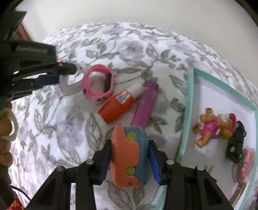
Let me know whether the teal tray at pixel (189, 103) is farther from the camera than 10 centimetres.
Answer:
yes
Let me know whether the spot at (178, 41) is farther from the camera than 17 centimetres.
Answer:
yes
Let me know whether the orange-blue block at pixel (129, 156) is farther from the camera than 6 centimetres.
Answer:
yes
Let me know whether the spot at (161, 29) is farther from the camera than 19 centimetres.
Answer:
yes
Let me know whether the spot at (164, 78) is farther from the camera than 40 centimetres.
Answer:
no
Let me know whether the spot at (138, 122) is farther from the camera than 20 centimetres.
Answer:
no
